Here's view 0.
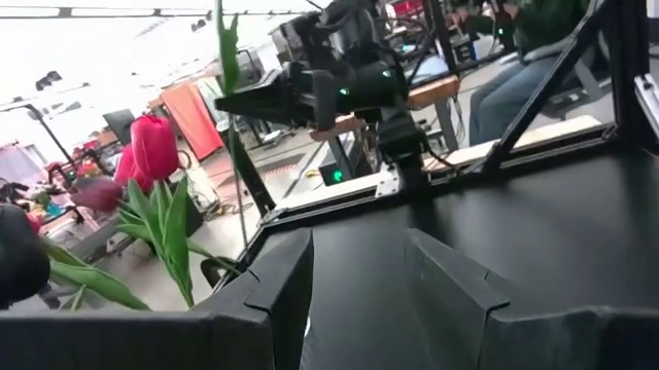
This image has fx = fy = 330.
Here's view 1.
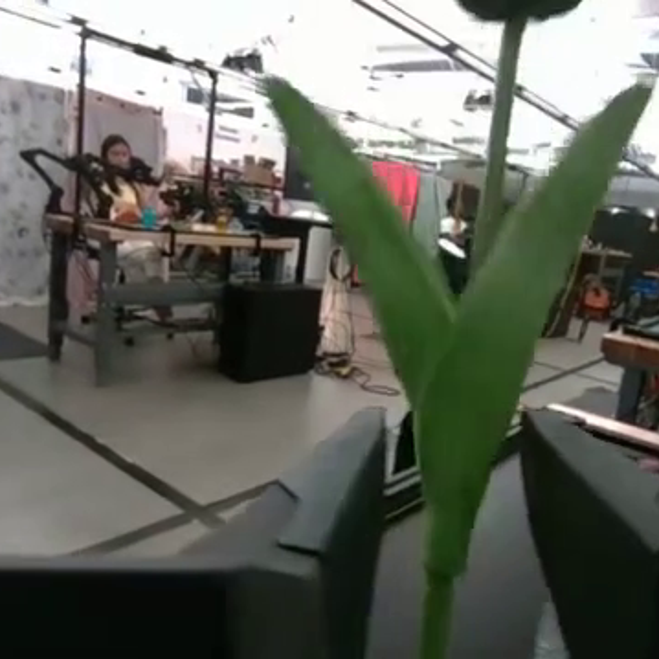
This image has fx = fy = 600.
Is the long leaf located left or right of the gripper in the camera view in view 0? Left
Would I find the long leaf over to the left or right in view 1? Right
